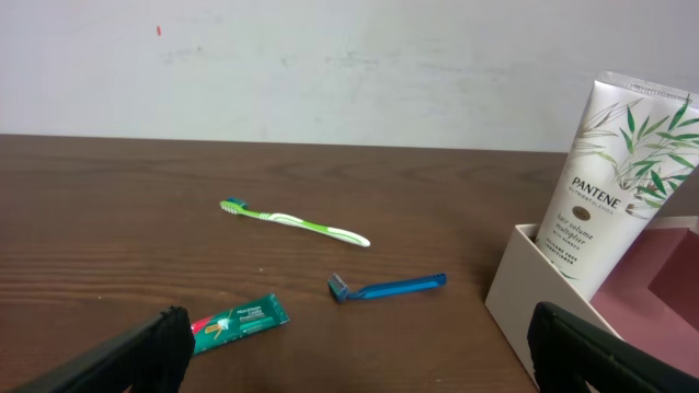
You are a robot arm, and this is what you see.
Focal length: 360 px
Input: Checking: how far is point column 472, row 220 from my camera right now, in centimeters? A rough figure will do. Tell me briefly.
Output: Along the camera's viewing axis, point column 472, row 220 is 45 cm out.
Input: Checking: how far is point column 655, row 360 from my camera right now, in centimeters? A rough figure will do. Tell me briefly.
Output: Along the camera's viewing axis, point column 655, row 360 is 6 cm out.
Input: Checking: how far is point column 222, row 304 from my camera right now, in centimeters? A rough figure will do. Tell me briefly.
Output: Along the camera's viewing axis, point column 222, row 304 is 31 cm out.
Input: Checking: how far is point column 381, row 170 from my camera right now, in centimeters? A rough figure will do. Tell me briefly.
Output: Along the camera's viewing axis, point column 381, row 170 is 56 cm out.
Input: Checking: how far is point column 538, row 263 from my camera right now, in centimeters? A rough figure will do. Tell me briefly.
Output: Along the camera's viewing axis, point column 538, row 263 is 26 cm out.
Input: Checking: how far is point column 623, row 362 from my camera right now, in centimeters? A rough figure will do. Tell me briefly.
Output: Along the camera's viewing axis, point column 623, row 362 is 6 cm out.
